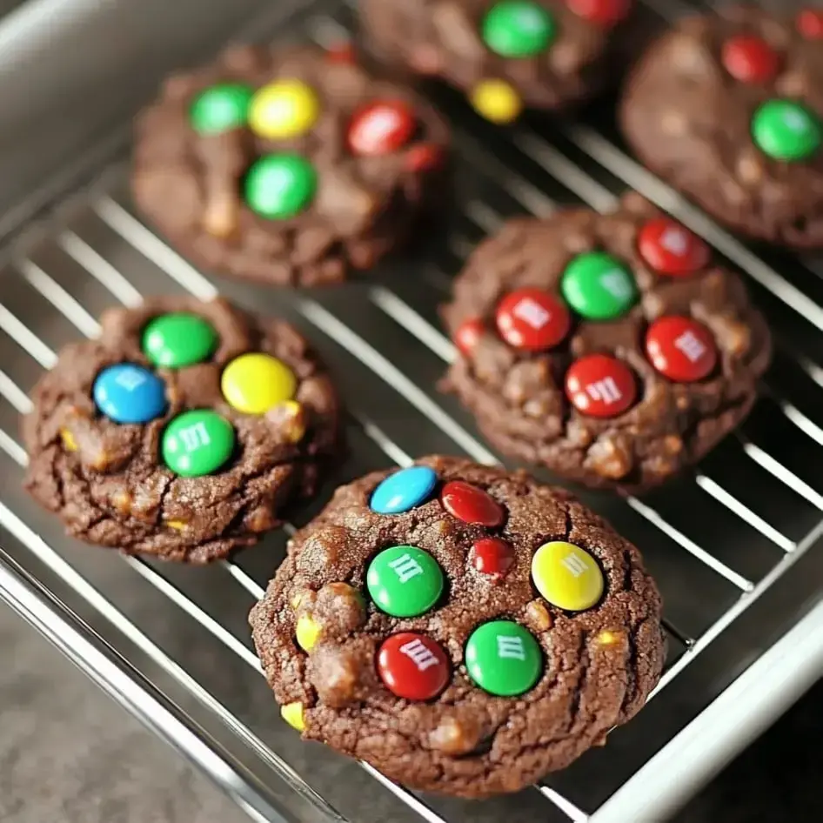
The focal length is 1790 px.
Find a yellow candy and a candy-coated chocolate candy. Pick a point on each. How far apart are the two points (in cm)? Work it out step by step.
Yellow candy: pixel (257, 383), depth ≈ 32.3 cm
Candy-coated chocolate candy: pixel (178, 340), depth ≈ 32.6 cm
Gap across the image ≈ 1.7 cm
Depth gap = 32.6 − 32.3 = 0.3 cm
Distance = √(gap across the image² + depth gap²) = √(1.7² + 0.3²) = 1.7 cm
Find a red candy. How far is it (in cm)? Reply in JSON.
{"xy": [532, 319], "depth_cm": 32.9}
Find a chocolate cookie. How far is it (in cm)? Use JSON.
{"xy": [459, 627], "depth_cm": 29.4}
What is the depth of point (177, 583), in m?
0.331
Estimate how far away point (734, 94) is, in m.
0.352
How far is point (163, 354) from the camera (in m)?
0.325
